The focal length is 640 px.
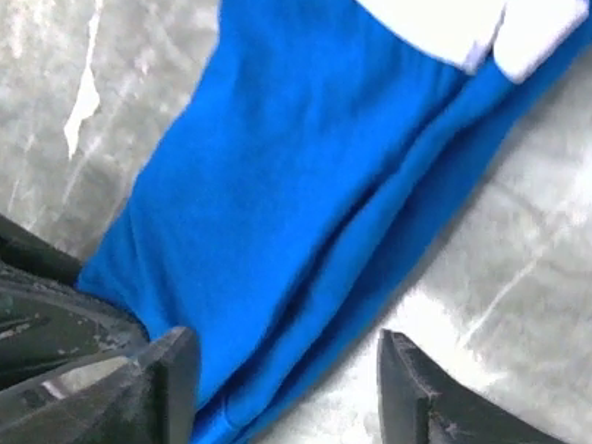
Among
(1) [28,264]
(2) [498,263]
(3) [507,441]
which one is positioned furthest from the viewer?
(1) [28,264]

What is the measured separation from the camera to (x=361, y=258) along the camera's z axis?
0.180 meters

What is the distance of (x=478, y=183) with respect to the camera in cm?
17.1

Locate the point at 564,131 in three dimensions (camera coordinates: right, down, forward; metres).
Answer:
(0.066, -0.022, 0.157)

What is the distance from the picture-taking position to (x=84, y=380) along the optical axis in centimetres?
28.6

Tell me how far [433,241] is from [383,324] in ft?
0.100

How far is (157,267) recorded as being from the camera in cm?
22.0

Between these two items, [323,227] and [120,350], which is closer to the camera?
[323,227]

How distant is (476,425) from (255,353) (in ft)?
0.418

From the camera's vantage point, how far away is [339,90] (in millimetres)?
176

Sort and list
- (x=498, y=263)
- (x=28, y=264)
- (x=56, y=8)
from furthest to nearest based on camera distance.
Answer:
(x=56, y=8) → (x=28, y=264) → (x=498, y=263)

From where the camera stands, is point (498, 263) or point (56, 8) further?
point (56, 8)

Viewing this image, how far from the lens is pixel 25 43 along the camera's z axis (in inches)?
11.68

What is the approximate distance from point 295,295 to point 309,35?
7.6cm

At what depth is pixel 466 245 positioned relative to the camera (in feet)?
0.568

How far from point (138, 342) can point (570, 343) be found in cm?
14.8

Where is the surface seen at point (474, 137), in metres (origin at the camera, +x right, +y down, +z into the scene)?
(0.045, -0.021, 0.163)

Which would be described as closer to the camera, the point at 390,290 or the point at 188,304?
the point at 390,290

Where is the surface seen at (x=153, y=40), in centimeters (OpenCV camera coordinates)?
(-5.4, -6.8, 24.5)

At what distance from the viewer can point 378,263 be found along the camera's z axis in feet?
0.606

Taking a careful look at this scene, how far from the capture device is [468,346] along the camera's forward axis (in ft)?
0.572

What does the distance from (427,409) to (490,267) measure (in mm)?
86

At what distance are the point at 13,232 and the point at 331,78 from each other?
0.433 ft
